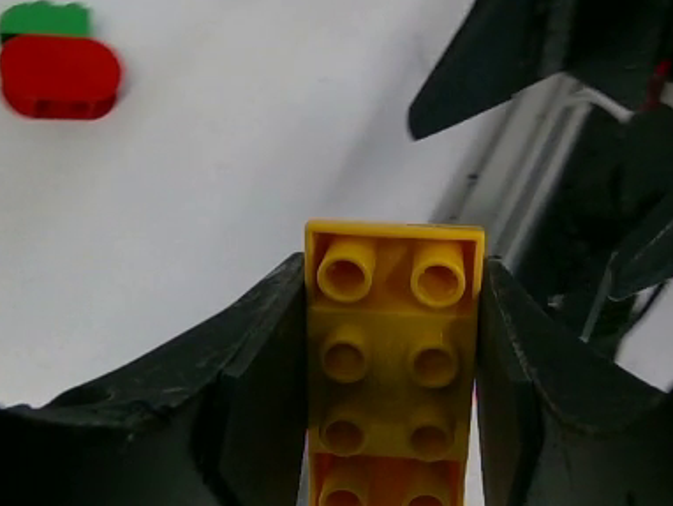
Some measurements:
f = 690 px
> I'm wondering how far the surface at (534, 200) is from the surface at (659, 74).
A. 53.0 cm
B. 30.5 cm
C. 92.1 cm
B
> How far does the camera sit from the surface at (22, 358)?
A. 74.2 cm
B. 38.7 cm
B
> Find which of the surface at (536, 265) and the surface at (124, 96) lies farther from the camera.
A. the surface at (536, 265)
B. the surface at (124, 96)
A
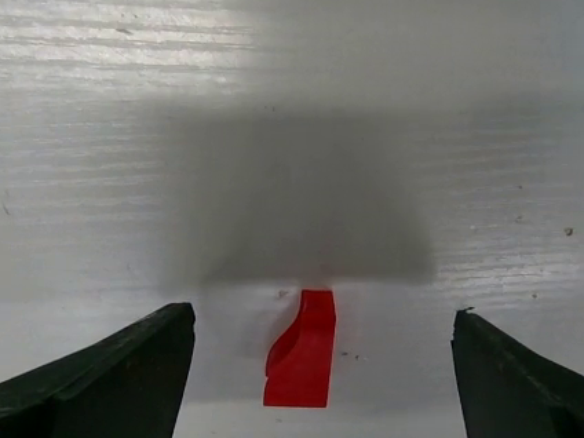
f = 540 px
> I'm wondering how far the surface at (373, 313) is from the surface at (161, 48).
A. 6.2 cm
B. 9.4 cm
C. 2.7 cm
D. 4.1 cm
B
> How far does the camera sit from the surface at (553, 3)?
A. 25.1 cm
B. 13.4 cm
C. 7.2 cm
B
> Find which of the surface at (170, 316) and the surface at (288, 327) lies farther from the camera.
A. the surface at (170, 316)
B. the surface at (288, 327)
B
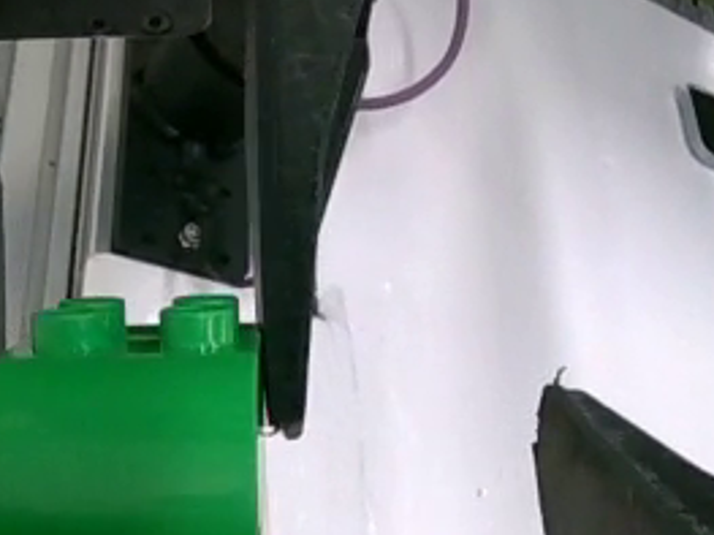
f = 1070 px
> I'm wondering how far the surface at (50, 224) is from the surface at (606, 148).
A. 72.3 cm
B. 44.2 cm
C. 118.4 cm
B
> How far does the camera sit from the surface at (177, 281)?
A. 50.3 cm
B. 18.2 cm
C. 25.6 cm
D. 35.9 cm
A
> Find which of the surface at (517, 370) and the surface at (44, 378) lies farther from the camera.
A. the surface at (44, 378)
B. the surface at (517, 370)
B
